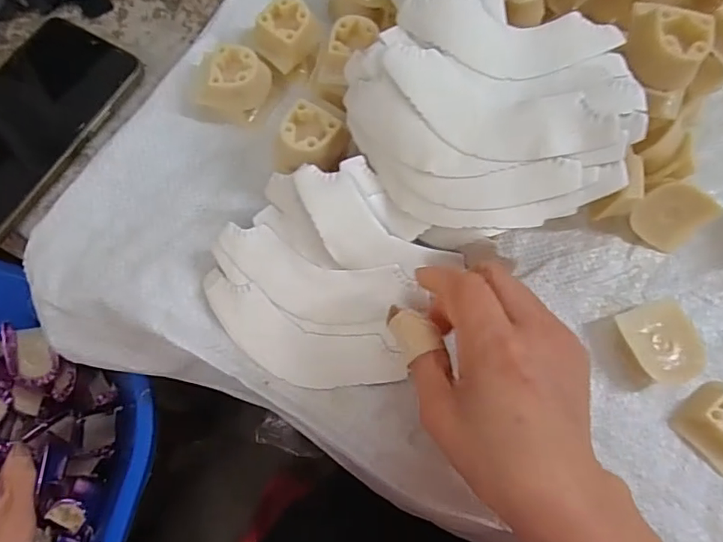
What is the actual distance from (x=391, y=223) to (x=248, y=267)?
82 mm

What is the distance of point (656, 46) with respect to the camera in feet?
0.921

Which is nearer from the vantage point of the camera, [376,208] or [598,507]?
[598,507]

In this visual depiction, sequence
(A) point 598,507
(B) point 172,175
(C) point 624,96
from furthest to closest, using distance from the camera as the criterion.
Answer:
1. (B) point 172,175
2. (C) point 624,96
3. (A) point 598,507

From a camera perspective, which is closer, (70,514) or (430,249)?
(430,249)

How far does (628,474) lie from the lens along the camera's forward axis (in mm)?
293

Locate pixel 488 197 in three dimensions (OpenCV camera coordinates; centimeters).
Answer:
(6.3, -3.7, 26.5)

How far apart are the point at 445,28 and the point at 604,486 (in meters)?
0.227

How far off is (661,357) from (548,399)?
13.5cm

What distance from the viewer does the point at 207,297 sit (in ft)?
0.951

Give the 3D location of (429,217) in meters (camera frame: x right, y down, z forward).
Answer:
(0.035, -0.028, 0.272)

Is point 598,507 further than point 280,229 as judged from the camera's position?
No

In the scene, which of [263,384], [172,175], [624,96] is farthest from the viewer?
[172,175]

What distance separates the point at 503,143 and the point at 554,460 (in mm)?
148

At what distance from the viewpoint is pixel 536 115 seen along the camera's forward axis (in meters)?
0.260

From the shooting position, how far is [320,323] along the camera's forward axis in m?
0.286

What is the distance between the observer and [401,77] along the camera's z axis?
265mm

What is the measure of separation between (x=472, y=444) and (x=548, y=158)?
0.465 feet

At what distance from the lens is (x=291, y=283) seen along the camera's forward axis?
0.285 metres

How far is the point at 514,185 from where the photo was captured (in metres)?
0.264

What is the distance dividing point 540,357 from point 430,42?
0.168 meters

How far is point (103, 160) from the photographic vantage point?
1.036ft

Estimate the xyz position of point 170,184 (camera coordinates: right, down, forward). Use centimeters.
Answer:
(-12.0, -5.4, 31.6)
